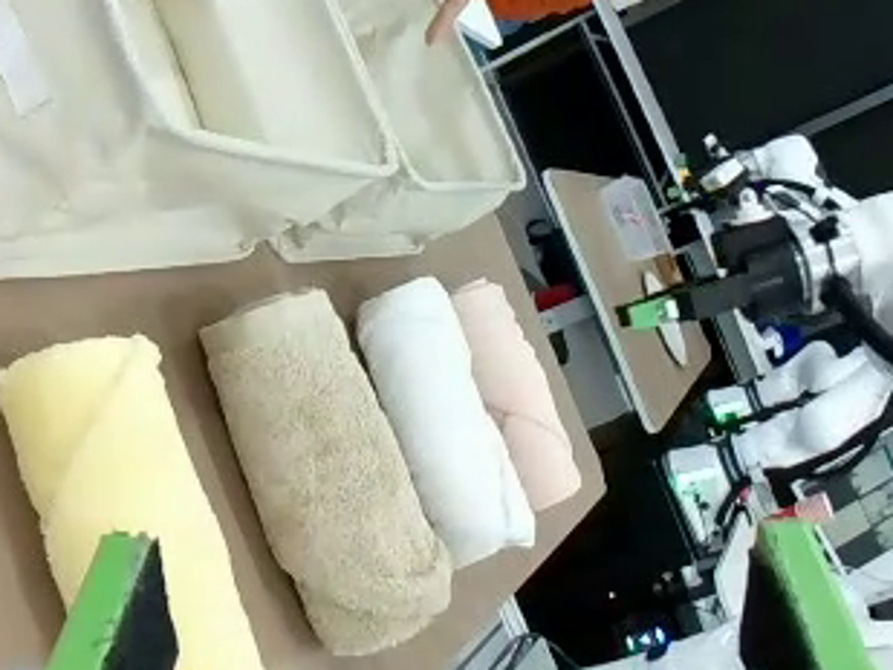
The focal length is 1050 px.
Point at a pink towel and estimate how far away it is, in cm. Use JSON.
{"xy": [536, 420], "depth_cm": 95.3}
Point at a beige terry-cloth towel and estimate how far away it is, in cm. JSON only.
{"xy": [354, 541], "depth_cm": 55.8}
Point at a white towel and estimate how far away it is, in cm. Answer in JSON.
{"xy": [411, 345], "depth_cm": 77.6}
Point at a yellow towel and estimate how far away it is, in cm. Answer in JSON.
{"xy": [105, 460], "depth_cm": 41.6}
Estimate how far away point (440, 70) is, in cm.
97.9
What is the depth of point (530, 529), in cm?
78.1
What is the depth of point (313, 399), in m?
0.574
